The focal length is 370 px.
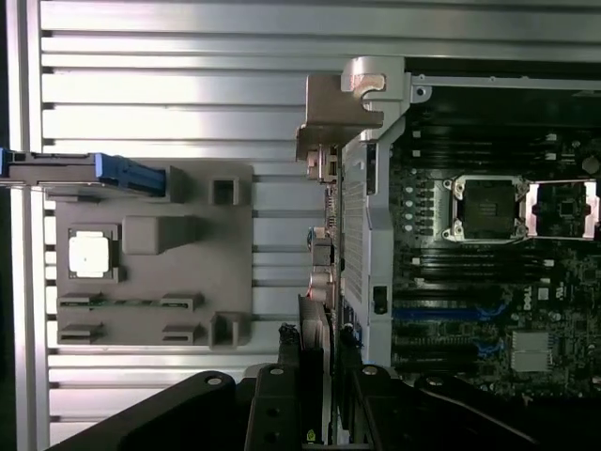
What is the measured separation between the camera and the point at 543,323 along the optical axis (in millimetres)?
413

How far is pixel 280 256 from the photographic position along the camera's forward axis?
0.42 meters

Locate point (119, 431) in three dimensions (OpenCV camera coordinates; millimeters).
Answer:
(-38, 42, 76)

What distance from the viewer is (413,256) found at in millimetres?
405

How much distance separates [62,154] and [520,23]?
47.7cm

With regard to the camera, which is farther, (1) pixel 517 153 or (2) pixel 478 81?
(1) pixel 517 153

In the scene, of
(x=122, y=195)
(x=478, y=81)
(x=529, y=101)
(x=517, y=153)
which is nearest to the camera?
(x=478, y=81)

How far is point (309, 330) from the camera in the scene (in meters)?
0.14

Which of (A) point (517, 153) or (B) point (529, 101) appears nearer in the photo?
(B) point (529, 101)

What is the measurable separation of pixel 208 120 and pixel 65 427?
386 mm

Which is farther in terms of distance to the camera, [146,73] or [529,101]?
[146,73]

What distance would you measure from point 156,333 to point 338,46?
1.234 ft

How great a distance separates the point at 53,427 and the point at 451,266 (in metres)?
0.49

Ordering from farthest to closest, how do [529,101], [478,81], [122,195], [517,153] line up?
[517,153] > [122,195] > [529,101] > [478,81]

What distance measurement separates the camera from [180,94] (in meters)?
0.41

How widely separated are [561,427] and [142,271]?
0.40m

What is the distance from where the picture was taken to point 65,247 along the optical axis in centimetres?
40.3

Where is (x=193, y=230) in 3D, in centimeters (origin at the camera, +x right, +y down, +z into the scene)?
(-11.3, 0.1, 39.7)

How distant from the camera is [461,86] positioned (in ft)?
0.84

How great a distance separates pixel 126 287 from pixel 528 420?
408 millimetres

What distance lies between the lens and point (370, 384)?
9.9 centimetres

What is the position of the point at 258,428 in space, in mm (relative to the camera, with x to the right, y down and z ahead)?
(-9, 42, 77)

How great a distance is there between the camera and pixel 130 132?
0.41 metres
